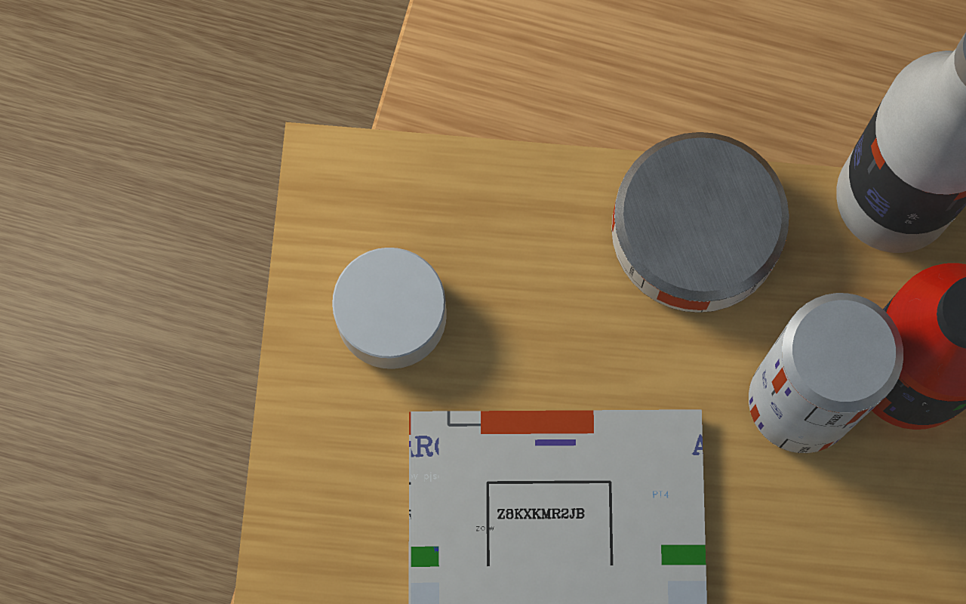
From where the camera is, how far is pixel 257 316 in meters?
1.87

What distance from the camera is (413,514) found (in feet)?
3.50

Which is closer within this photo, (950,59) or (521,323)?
(950,59)

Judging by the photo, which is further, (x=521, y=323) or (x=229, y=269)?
(x=229, y=269)

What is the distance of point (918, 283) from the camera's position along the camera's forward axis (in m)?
0.99

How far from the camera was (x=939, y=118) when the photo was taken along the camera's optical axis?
93.8 cm

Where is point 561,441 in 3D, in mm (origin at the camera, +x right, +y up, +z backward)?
(38, -68, -1074)

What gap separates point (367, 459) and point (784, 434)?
20.3cm

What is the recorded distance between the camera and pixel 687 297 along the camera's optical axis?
1066mm

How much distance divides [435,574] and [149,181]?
35.75 inches

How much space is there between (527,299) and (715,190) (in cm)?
10.8

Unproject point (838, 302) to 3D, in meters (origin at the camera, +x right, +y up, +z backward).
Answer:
(0.155, 0.000, -0.961)

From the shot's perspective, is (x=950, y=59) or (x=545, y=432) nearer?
(x=950, y=59)

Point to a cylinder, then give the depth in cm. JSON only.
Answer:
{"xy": [389, 307], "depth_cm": 106.7}

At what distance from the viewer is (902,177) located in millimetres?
990

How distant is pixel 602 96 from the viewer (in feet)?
3.68

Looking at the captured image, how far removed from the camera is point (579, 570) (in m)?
1.06

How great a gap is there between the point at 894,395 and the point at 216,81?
1.01 metres
